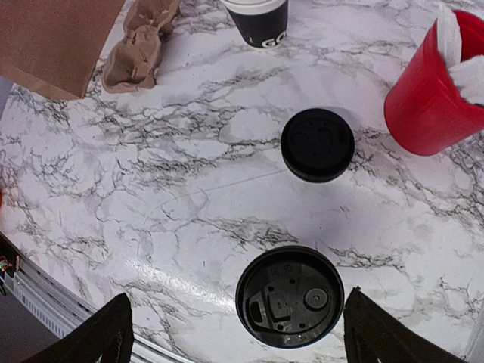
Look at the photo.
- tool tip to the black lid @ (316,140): 23.0 centimetres
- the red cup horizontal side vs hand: right
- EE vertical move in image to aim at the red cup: up
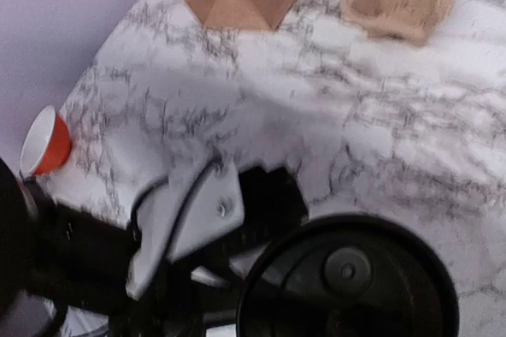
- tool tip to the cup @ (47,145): 41.1 centimetres
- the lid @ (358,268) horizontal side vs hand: right
